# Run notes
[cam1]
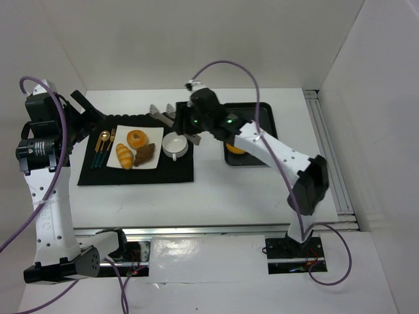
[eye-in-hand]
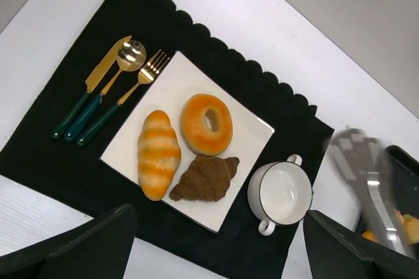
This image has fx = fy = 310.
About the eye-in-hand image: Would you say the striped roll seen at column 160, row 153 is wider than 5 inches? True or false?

False

